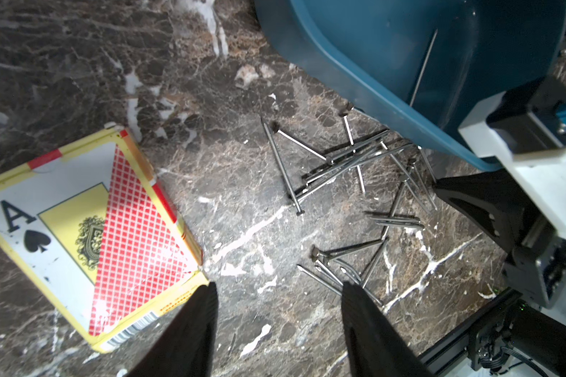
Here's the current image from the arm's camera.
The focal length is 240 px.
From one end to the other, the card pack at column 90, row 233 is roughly 10.2 centimetres.
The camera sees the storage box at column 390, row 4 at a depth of 19.9 centimetres.
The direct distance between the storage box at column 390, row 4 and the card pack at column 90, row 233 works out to 25.3 centimetres.
